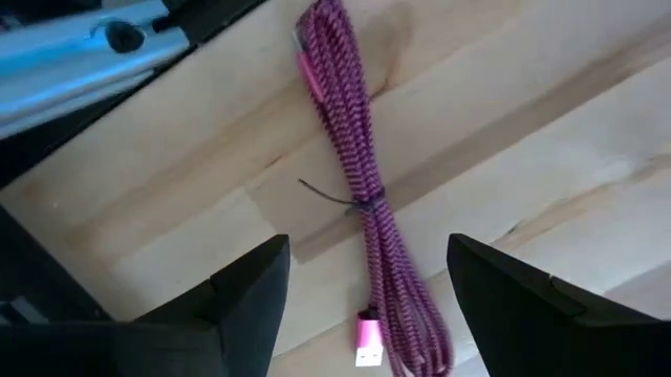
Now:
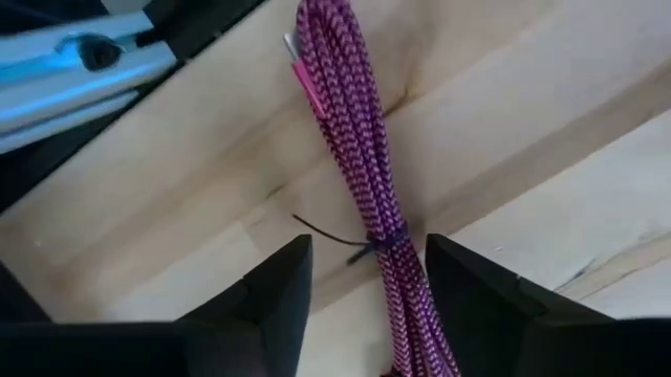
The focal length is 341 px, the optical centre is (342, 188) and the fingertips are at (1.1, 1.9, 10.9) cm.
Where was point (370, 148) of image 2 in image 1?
[359, 127]
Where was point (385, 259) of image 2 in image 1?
[367, 215]
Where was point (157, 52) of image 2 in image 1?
[173, 38]
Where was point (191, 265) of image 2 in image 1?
[197, 225]
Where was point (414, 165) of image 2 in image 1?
[391, 141]
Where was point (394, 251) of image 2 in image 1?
[375, 209]
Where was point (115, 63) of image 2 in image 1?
[139, 46]
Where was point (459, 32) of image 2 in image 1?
[433, 32]
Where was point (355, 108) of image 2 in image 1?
[348, 95]
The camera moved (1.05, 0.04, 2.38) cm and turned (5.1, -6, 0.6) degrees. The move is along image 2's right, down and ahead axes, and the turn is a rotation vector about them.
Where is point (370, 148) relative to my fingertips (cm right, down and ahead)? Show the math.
Match in image 1: (359, 127)
Lens distortion: small
Corrected for the turn = (359, 127) rotated by (-5.1, 6, -0.6) degrees = (394, 157)
Parallax in x = 394 - 370 = 24 px
Pixels from centre = 394 - 342 = 52 px
Depth = (focal length * move right - pixels from centre * move ahead) / parallax = (341 * 1.05 - 52 * 2.38) / 24 = (358.05 - 123.76) / 24 = 234.29 / 24 = 9.8 cm
Right of the camera = (x - centre x) * depth / focal length = (370 - 342) * 9.8 / 341 = 0.8 cm
Down from the camera = (y - centre y) * depth / focal length = (148 - 188) * 9.8 / 341 = -1.1 cm
From the fingertips = (right, down, depth) - fingertips = (0.8, -1.1, 9.8) - (1.1, 1.9, 10.9) = (-0.3, -3.0, -1.1) cm
Would closing now pinch that exact spot? no
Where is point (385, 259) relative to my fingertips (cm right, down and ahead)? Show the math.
Match in image 1: (367, 215)
Lens distortion: small
Corrected for the turn = (367, 215) rotated by (-5.1, 6, -0.6) degrees = (404, 246)
Parallax in x = 404 - 385 = 19 px
Pixels from centre = 404 - 342 = 62 px
Depth = (focal length * move right - pixels from centre * move ahead) / parallax = (341 * 1.05 - 62 * 2.38) / 19 = (358.05 - 147.56) / 19 = 210.49 / 19 = 11.1 cm
Right of the camera = (x - centre x) * depth / focal length = (385 - 342) * 11.1 / 341 = 1.4 cm
Down from the camera = (y - centre y) * depth / focal length = (259 - 188) * 11.1 / 341 = 2.3 cm
From the fingertips = (right, down, depth) - fingertips = (1.4, 2.3, 11.1) - (1.1, 1.9, 10.9) = (0.3, 0.4, 0.2) cm
Would closing now pinch that exact spot? yes
